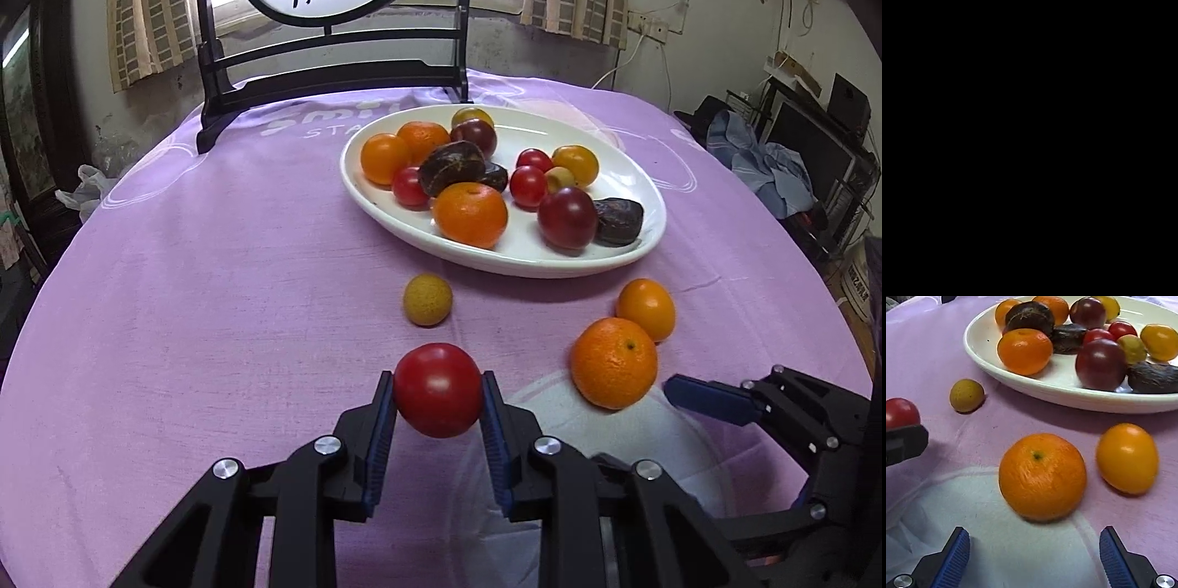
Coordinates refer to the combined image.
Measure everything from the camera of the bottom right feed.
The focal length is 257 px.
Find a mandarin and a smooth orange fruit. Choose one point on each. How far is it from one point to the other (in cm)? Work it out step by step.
Mandarin: pixel (1042, 476), depth ≈ 11.2 cm
Smooth orange fruit: pixel (1126, 458), depth ≈ 12.5 cm
Gap in the image plane ≈ 4.4 cm
Depth gap = 12.5 - 11.2 = 1.3 cm
Straight-line distance = √(gap in the image plane² + depth gap²) = √(4.4² + 1.3²) = 4.6 cm
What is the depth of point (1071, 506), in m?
0.118
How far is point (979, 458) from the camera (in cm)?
16.2
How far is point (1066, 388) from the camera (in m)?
0.140
